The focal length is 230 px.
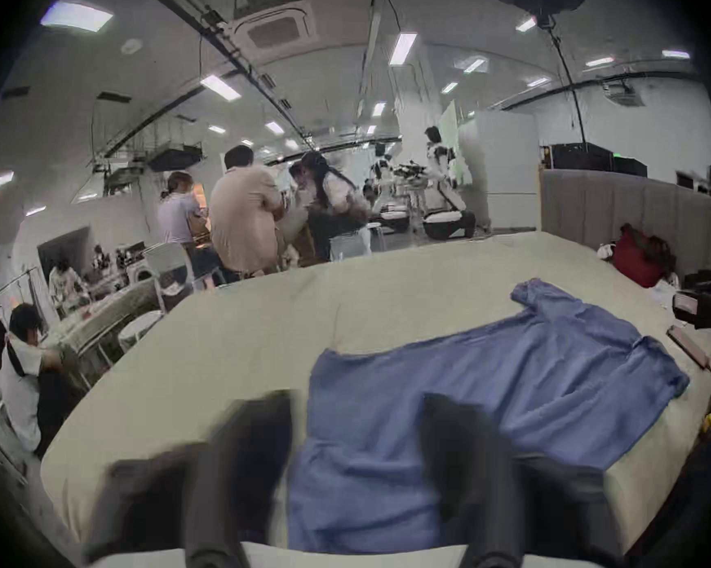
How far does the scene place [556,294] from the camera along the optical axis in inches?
17.04

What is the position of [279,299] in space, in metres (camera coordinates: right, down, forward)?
(-0.253, 0.049, 0.742)

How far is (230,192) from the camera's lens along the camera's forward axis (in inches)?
46.09

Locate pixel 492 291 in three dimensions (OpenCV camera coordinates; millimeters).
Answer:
(356, 17, 538)

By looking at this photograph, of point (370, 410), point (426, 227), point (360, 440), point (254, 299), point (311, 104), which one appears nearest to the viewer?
point (360, 440)

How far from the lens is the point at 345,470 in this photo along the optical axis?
0.209 m

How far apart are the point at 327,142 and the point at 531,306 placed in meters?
8.250

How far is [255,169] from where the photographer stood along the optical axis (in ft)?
4.113

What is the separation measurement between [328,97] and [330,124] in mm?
991

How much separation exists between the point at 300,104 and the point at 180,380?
824.9 cm

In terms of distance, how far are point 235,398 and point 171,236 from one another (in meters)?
1.496

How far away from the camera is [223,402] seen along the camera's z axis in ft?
1.105

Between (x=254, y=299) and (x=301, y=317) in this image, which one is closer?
(x=301, y=317)

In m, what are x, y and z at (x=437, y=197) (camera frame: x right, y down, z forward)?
(1.315, -1.402, 3.451)

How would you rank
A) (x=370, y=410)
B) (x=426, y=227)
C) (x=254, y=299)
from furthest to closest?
(x=426, y=227) → (x=254, y=299) → (x=370, y=410)

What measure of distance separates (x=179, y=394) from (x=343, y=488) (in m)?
0.398

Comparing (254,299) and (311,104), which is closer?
(254,299)

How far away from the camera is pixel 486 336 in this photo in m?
0.376

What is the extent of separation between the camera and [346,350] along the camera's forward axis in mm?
434

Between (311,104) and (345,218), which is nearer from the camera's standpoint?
(345,218)

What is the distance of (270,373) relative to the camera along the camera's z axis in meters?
0.401

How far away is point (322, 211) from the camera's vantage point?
198.4cm

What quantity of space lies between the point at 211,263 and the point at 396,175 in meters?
2.966
